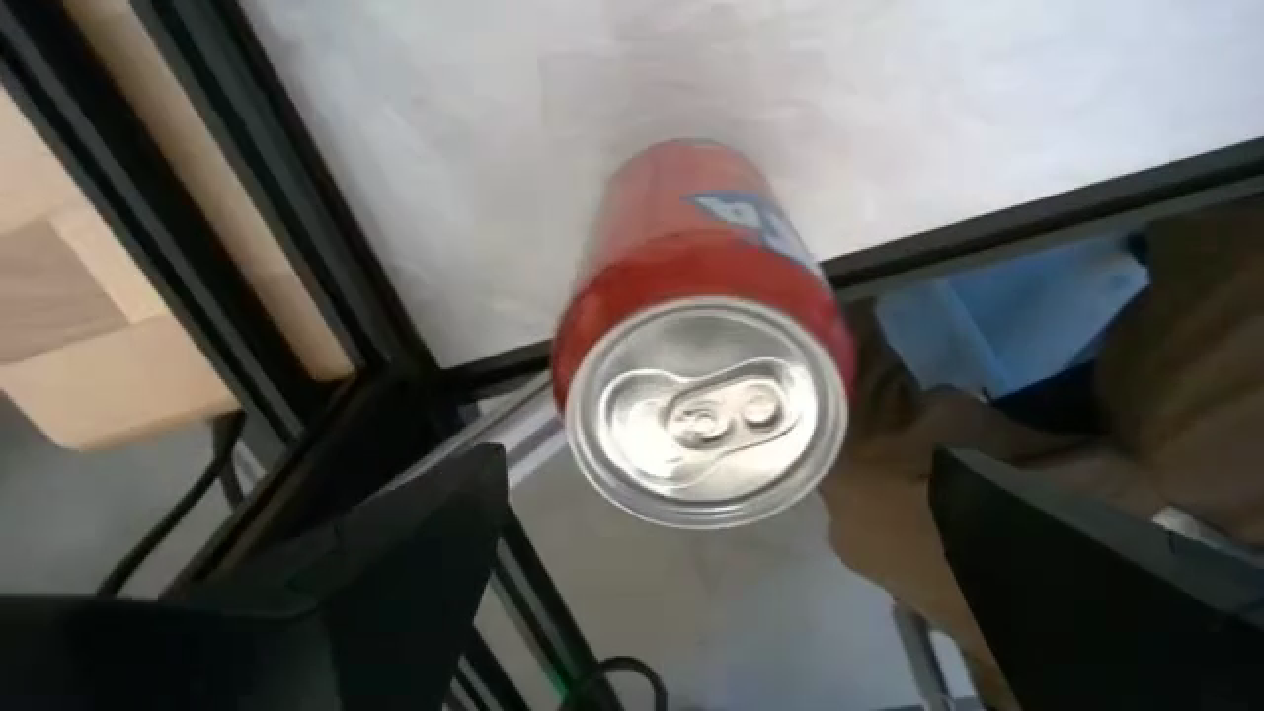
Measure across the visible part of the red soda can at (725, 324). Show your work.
True span ≈ 6.5 cm
Opposite edges: (555, 400), (824, 281)
Span in pixels = √((824 − 555)² + (400 − 281)²) = 294 px
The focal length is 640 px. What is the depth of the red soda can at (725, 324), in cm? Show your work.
Depth = focal length × true span / span in pixels = 640 × 6.5 / 294 = 14.1 cm
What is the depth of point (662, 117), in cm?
22.9
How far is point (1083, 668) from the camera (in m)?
0.071
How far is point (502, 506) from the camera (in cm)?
10.6
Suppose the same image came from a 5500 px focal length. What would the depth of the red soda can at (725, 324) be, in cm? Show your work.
Depth = focal length × true span / span in pixels = 5500 × 6.5 / 294 = 121.6 cm
